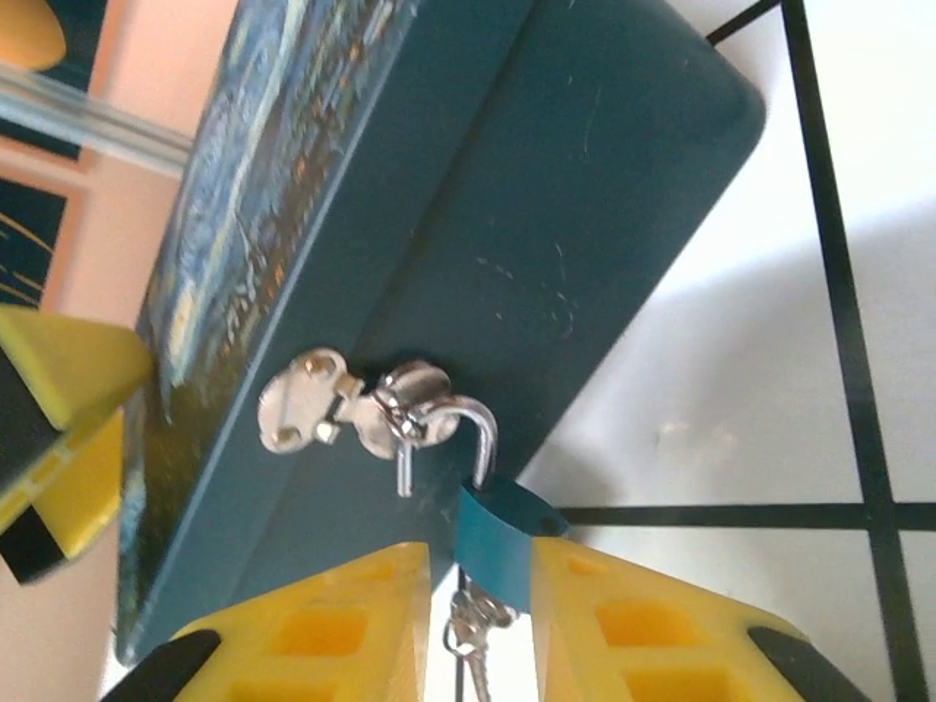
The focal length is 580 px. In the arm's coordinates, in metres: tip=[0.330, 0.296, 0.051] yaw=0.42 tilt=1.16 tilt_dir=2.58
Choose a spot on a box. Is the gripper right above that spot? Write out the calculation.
Box: at (587, 190)
Where the gripper would land: (631, 573)
Offset right in the picture: about 0.025 m, ignoring height (the point only appears left of the landing spot because of the viewpoint)
Offset up in the picture: about 0.062 m
Picture right, in the arm's axes = (cos(yaw), sin(yaw)) = (cos(0.42), sin(0.42)) = (0.913, 0.408)
Picture up, in the arm's axes = (-sin(yaw), cos(yaw)) = (-0.408, 0.913)
Move = offset right * picture right + offset up * picture up = 0.025 * (0.913, 0.408) + 0.062 * (-0.408, 0.913) = (-0.002, 0.067) m
Goal = tip + move = (0.330, 0.296) + (-0.002, 0.067) = (0.328, 0.363) m
Length of the move = sqrt((-0.002)^2 + 0.067^2) = 0.067 m
Lined up (within 0.02 m)? 0.067 >= 0.02, so no
